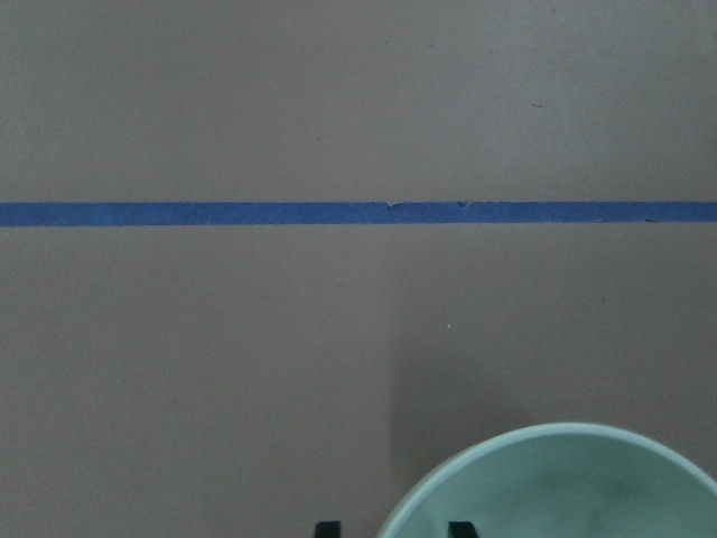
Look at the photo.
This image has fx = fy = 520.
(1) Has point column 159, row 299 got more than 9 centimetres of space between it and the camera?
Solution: yes
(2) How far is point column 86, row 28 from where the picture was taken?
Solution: 22.1 centimetres
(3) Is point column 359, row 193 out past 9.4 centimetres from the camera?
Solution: yes
